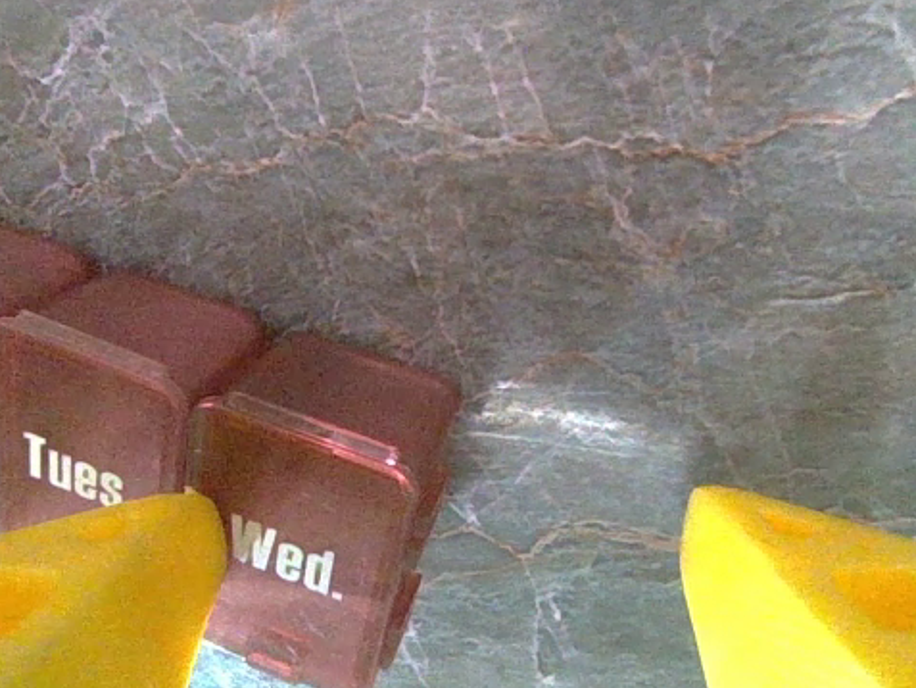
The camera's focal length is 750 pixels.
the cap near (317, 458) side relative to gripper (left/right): left
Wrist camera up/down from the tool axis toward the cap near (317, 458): up
